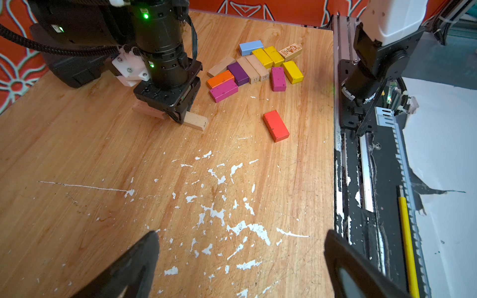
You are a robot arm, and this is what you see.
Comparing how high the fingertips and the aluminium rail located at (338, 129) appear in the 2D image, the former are lower.
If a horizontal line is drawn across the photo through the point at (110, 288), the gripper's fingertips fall above it.
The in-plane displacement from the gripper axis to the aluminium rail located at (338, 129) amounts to 20 cm right and 5 cm down.
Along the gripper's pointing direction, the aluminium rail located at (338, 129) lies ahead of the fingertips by 26 cm.
